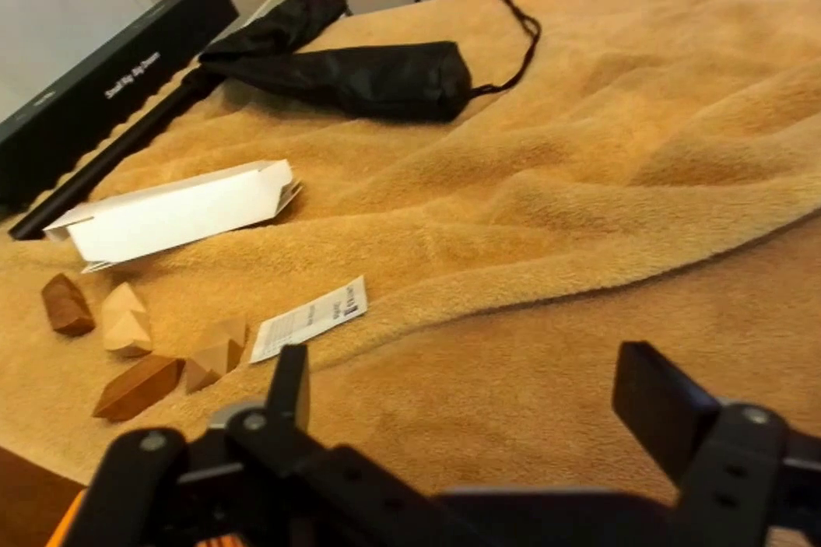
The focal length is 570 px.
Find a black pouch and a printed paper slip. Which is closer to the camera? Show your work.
Black pouch: at (370, 78), depth: about 50.3 cm
Printed paper slip: at (311, 318), depth: about 36.5 cm
Depths: 36.5 < 50.3
Closer: printed paper slip
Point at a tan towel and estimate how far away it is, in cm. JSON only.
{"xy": [557, 233], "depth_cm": 34.6}
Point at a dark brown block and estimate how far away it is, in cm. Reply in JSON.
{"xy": [67, 306], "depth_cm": 46.6}
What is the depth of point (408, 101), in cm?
48.6
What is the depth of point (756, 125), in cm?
32.7
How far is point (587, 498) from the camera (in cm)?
9.5
